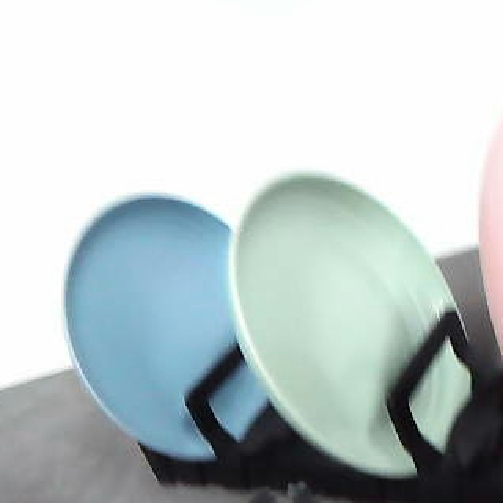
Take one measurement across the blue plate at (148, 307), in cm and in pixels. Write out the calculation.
Physical span ≈ 18.7 cm
Edge pixels: (142, 197), (158, 449)
Span in the image = √((158 - 142)² + (449 - 197)²) = 253 px
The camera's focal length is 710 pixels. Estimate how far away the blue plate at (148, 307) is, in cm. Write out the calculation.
Depth = focal length × physical span / span in the image = 710 × 18.7 / 253 = 52.5 cm
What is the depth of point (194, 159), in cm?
74.4
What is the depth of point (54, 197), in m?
0.78
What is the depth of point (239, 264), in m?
0.41
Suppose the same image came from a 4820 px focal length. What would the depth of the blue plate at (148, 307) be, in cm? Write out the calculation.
Depth = focal length × physical span / span in the image = 4820 × 18.7 / 253 = 356.3 cm
